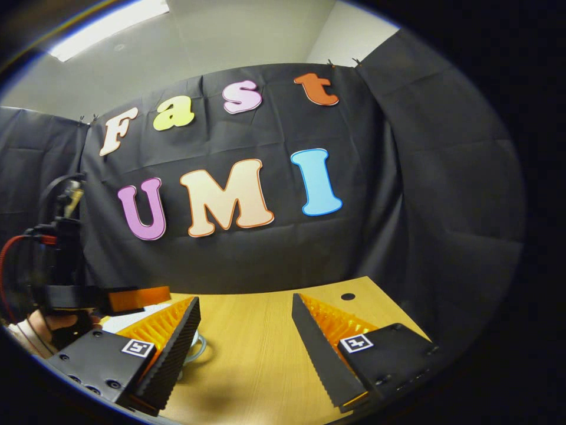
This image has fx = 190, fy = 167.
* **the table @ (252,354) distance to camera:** 38.0 centimeters.
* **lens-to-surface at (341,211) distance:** 76.7 centimeters.
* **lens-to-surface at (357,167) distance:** 78.1 centimeters.
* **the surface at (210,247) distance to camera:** 73.8 centimeters.
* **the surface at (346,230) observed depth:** 76.8 centimeters.
